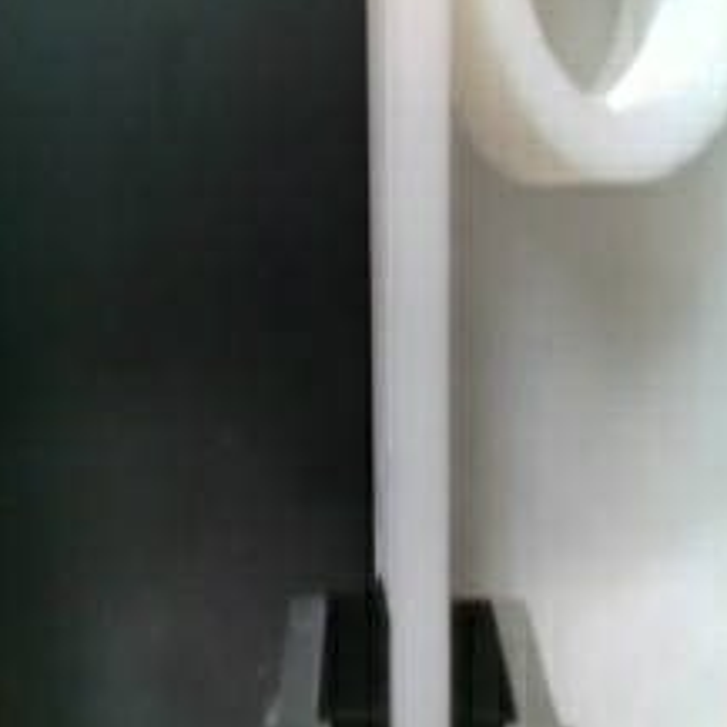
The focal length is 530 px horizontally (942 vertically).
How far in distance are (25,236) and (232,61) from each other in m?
0.048

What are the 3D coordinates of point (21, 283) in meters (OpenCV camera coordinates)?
(-0.072, -0.010, 0.113)

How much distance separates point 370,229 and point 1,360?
0.264ft

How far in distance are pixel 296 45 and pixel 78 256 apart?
0.172ft

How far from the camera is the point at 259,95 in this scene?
0.364 feet

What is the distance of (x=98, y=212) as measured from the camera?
0.112m

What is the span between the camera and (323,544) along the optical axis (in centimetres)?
12.0

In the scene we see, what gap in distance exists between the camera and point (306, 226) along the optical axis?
11.3 cm

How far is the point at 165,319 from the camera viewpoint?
0.376 ft

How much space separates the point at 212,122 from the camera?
11.1 centimetres

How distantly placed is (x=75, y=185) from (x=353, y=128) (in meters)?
0.059

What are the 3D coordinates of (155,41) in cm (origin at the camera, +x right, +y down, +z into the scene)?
(-4.3, -3.7, 11.0)

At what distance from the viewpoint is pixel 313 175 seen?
0.369 ft

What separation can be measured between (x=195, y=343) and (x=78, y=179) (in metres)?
0.030

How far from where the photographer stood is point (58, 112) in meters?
0.110

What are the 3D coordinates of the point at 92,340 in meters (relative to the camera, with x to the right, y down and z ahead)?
(-0.058, -0.003, 0.115)

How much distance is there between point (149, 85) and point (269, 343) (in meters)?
0.039

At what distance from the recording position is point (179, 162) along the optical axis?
0.112 metres
